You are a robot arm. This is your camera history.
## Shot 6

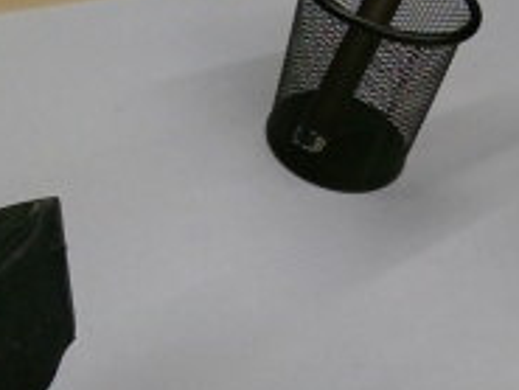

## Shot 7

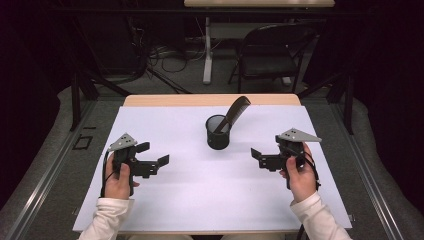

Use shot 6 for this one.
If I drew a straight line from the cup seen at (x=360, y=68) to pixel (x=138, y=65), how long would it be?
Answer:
Going straight from the cup seen at (x=360, y=68) to pixel (x=138, y=65) covers 0.154 m.
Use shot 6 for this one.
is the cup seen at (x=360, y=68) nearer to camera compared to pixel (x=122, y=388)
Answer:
No.
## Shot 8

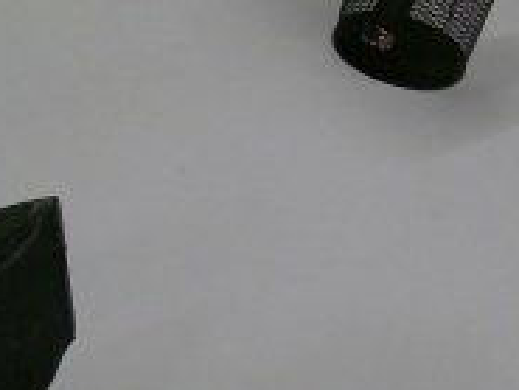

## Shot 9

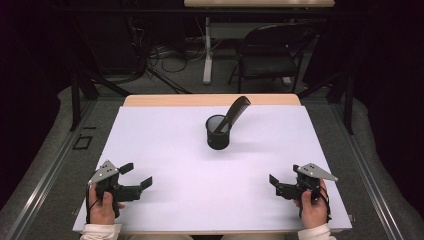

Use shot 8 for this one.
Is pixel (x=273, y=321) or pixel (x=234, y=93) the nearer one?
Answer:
From the camera's viewpoint, the closer of pixel (x=273, y=321) and pixel (x=234, y=93) is pixel (x=273, y=321).
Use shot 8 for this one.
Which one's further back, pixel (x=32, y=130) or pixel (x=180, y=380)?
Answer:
Out of pixel (x=32, y=130) and pixel (x=180, y=380), the one further from the camera is pixel (x=32, y=130).
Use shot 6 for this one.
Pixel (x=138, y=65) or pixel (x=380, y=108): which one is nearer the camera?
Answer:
Of pixel (x=138, y=65) and pixel (x=380, y=108), the shallower in depth is pixel (x=380, y=108).
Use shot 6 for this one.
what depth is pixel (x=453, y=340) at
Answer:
The range from the camera to pixel (x=453, y=340) is 0.270 m.
